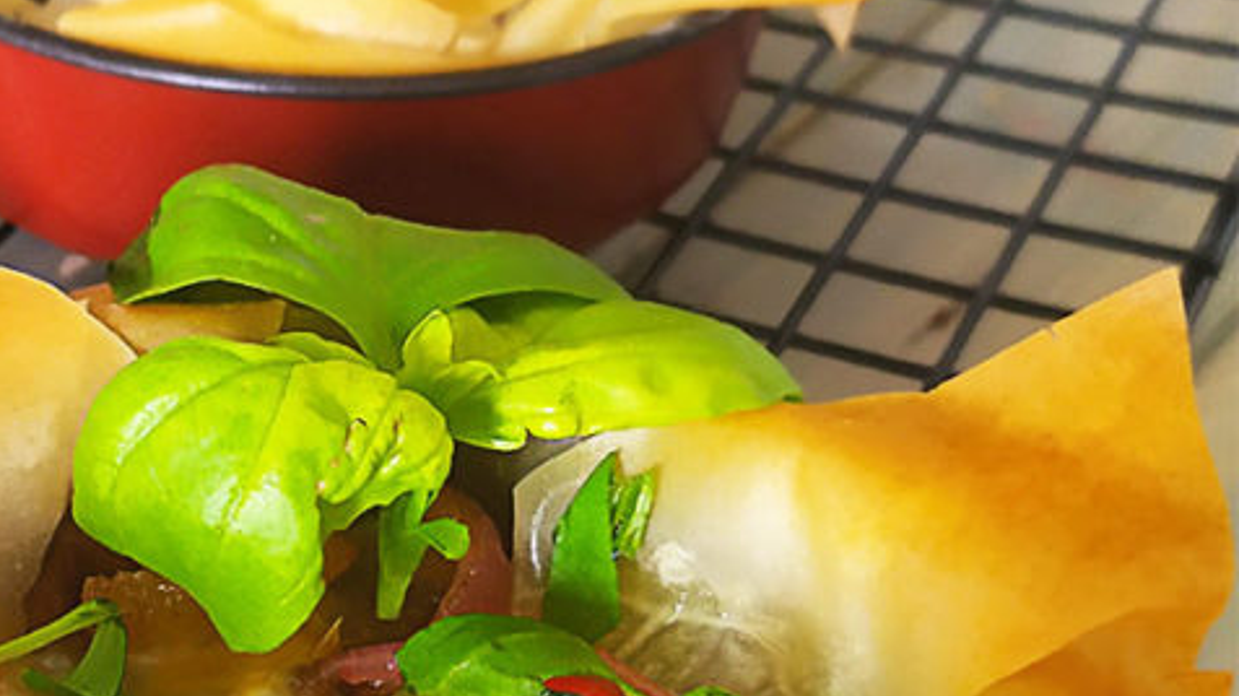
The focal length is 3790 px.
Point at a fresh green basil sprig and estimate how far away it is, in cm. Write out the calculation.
Position in the image: (362, 388)
Edge pixels: (76, 455), (751, 338)
Size in pixels = sqrt((751 - 76)^2 + (455 - 338)^2) = 685 px
Real size: about 5.9 cm
Distance = focal length * real size / size in pixels = 3790 * 5.9 / 685 = 32.6 cm
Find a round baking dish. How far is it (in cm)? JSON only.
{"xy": [292, 125], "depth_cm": 41.8}
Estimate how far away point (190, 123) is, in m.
0.421
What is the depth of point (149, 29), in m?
0.426
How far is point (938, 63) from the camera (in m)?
0.502
